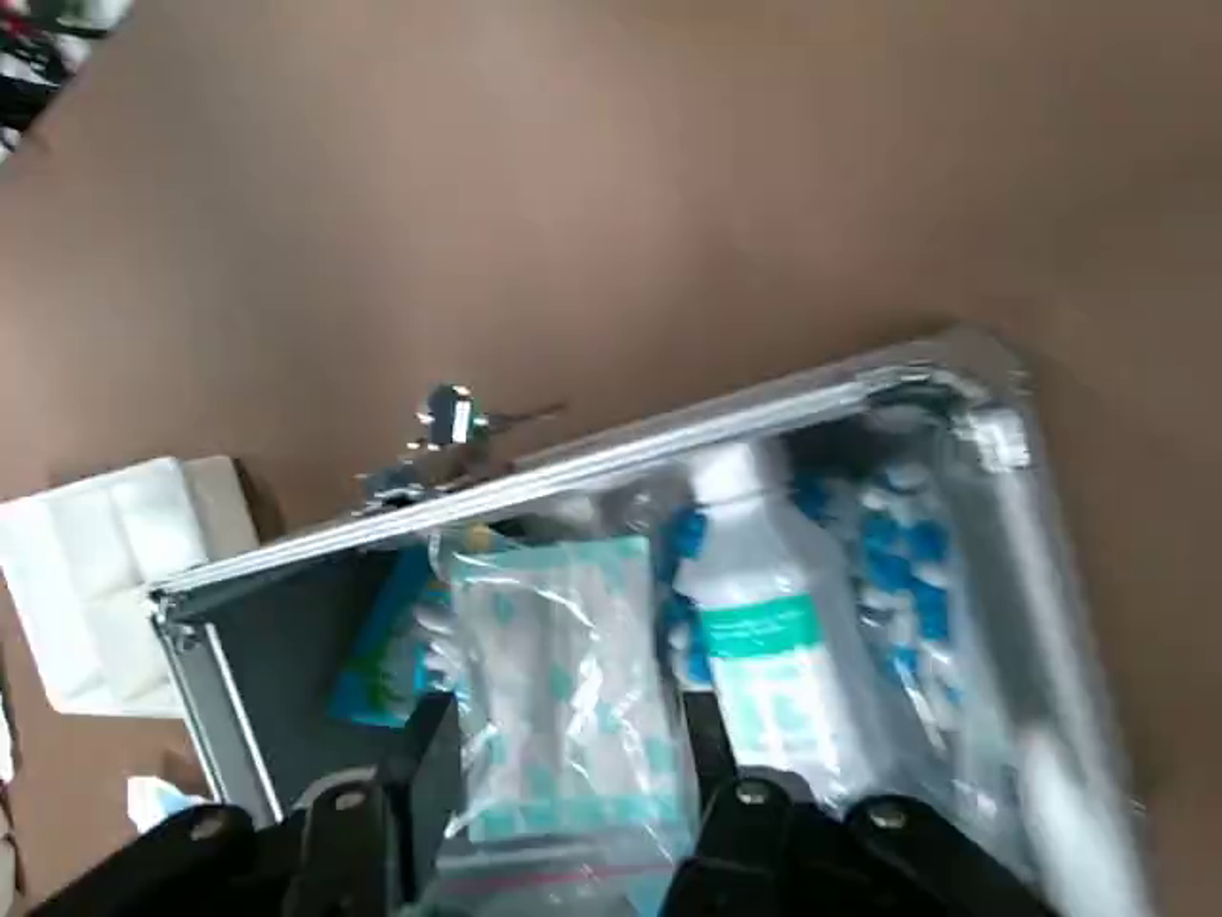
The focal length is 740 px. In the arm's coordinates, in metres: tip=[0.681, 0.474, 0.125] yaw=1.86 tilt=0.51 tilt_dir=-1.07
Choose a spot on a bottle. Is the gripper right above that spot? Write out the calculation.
Bottle: at (758, 640)
Spot straight below the gripper: (692, 610)
Gap right in the image ≈ 0.021 m
Gap up in the image ≈ -0.002 m
Image right, in the arm's axes = (cos(yaw), sin(yaw)) = (cos(1.86), sin(1.86)) = (-0.285, 0.958)
Image up, in the arm's axes = (-sin(yaw), cos(yaw)) = (-0.958, -0.285)
Move = gap right × image right + gap up × image up = 0.021 × (-0.285, 0.958) + (-0.002) × (-0.958, -0.285) = (-0.004, 0.021) m
New position = tip + move = (0.681, 0.474) + (-0.004, 0.021) = (0.677, 0.495) m
Length of the move = √((-0.004)² + 0.021²) = 0.021 m
Lined up (within 0.02 m)? 0.021 ≥ 0.02, so no
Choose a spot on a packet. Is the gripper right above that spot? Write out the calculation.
Packet: at (554, 705)
Spot straight below the gripper: (692, 610)
Gap right in the image ≈ -0.041 m
Gap up in the image ≈ -0.036 m
Image right, in the arm's axes = (cos(yaw), sin(yaw)) = (cos(1.86), sin(1.86)) = (-0.285, 0.958)
Image up, in the arm's axes = (-sin(yaw), cos(yaw)) = (-0.958, -0.285)
Move = gap right × image right + gap up × image up = -0.041 × (-0.285, 0.958) + (-0.036) × (-0.958, -0.285) = (0.046, -0.029) m
New position = tip + move = (0.681, 0.474) + (0.046, -0.029) = (0.727, 0.445) m
Length of the move = √(0.046² + (-0.029)²) = 0.054 m
Lined up (within 0.02 m)? 0.054 ≥ 0.02, so no
